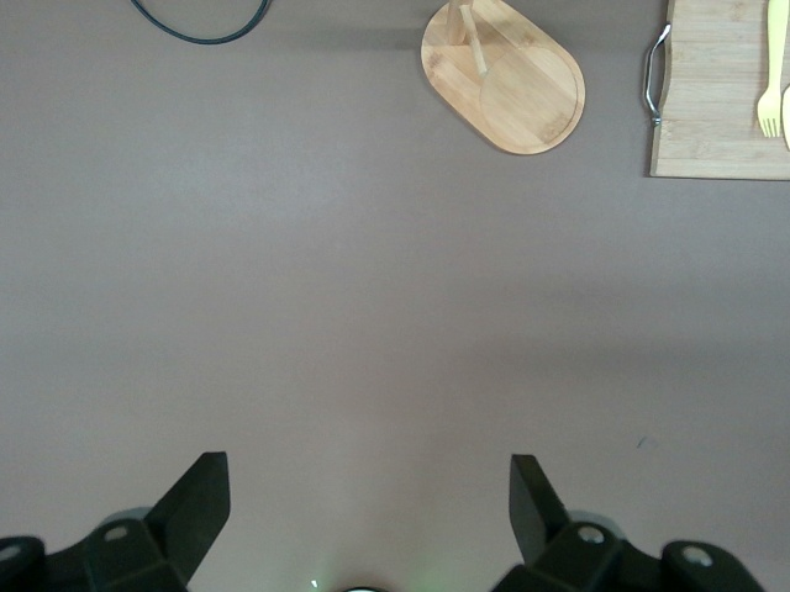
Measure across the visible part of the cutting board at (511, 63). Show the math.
True size ~ 13.5 cm
Edges: (464, 118), (540, 30)
Apparent size = sqrt((540 - 464)**2 + (118 - 30)**2) = 116 px
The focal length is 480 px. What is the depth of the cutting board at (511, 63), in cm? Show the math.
Distance = focal length * true size / apparent size = 480 * 13.5 / 116 = 55.9 cm
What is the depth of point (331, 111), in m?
0.605
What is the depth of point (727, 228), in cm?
60.8
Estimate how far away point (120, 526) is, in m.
0.111
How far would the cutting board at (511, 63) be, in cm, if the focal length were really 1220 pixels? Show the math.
Distance = focal length * true size / apparent size = 1220 * 13.5 / 116 = 142.0 cm
